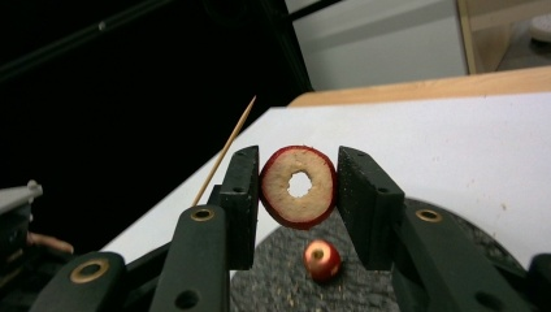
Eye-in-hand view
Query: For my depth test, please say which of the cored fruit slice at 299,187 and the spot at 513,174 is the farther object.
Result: cored fruit slice at 299,187
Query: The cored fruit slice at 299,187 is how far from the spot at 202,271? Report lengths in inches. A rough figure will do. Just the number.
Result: 12
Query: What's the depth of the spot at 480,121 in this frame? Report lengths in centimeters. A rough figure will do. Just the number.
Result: 30
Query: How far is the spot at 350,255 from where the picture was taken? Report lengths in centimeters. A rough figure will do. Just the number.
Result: 23
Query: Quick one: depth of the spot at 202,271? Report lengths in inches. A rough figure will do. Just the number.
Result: 2
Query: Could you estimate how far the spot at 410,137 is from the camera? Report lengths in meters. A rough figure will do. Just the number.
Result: 0.33
